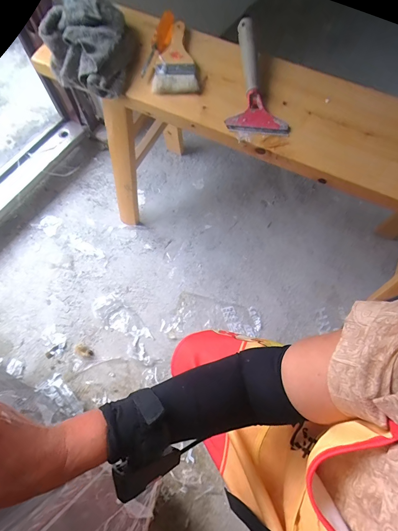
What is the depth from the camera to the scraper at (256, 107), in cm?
48.2
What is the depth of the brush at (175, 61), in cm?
51.4
